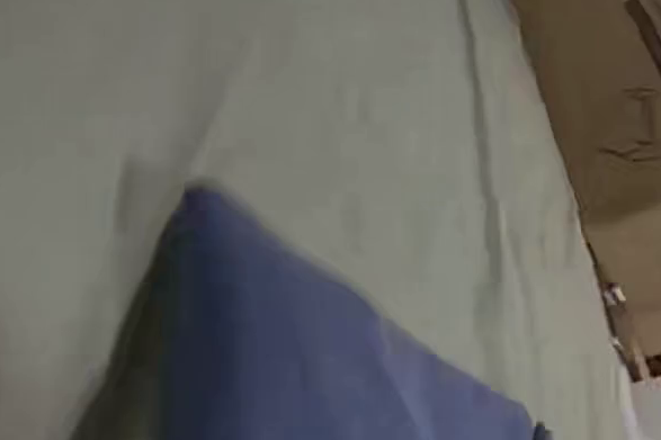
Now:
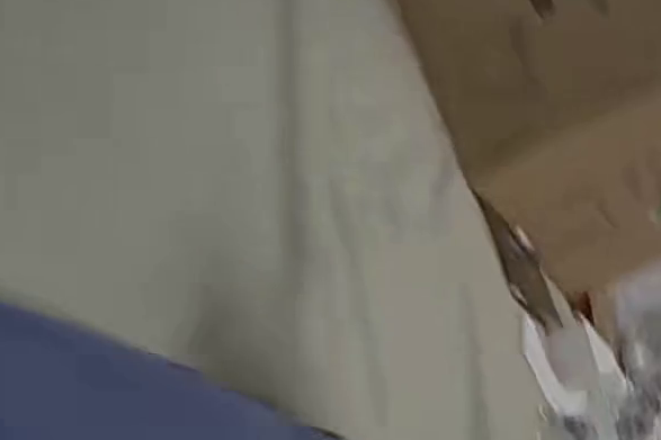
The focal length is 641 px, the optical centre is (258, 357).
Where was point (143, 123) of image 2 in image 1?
[398, 122]
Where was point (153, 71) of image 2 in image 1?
[398, 77]
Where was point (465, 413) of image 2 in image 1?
out of view
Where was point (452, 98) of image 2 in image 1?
[574, 151]
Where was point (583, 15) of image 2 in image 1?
out of view
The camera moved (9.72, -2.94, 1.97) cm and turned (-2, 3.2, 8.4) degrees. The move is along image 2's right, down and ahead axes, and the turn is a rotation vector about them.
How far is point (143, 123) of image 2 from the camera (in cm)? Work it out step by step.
Same point in image 1: (398, 122)
Lens distortion: too large to triangulate
Depth ≈ 31.3 cm
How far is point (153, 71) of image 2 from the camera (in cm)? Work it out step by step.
Same point in image 1: (398, 77)
Lens distortion: too large to triangulate
Depth ≈ 33.6 cm
